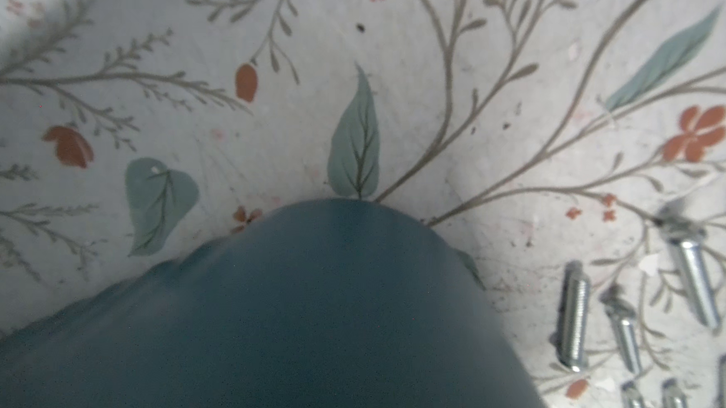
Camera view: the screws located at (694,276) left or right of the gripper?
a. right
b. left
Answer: a
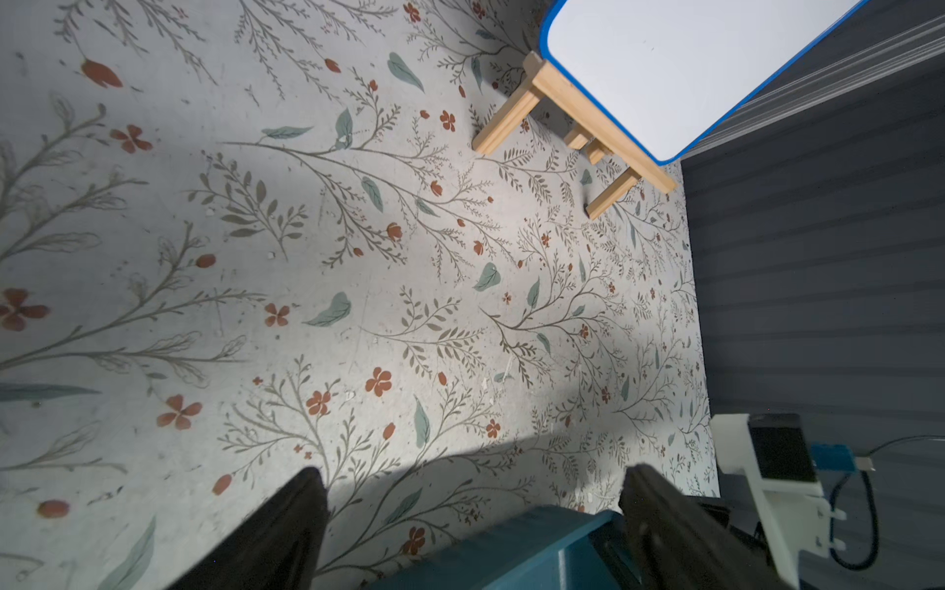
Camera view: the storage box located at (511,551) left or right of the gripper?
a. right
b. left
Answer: a
